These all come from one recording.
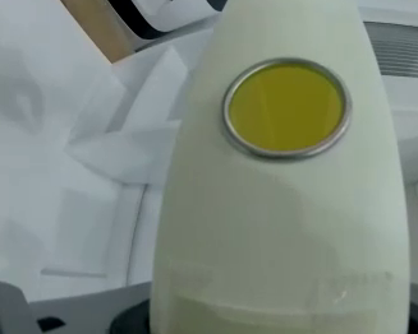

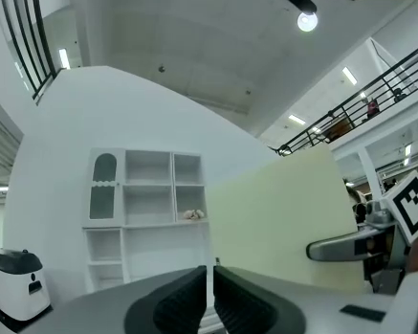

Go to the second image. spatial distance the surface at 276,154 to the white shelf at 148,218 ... 2137 mm
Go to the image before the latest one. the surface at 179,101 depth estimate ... 512 mm
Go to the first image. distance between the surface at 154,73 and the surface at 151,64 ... 132 mm
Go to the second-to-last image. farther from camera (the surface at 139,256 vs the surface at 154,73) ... the surface at 139,256
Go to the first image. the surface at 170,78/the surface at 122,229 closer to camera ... the surface at 170,78
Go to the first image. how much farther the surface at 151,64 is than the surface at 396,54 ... 360 mm
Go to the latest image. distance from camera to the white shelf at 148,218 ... 1150 mm
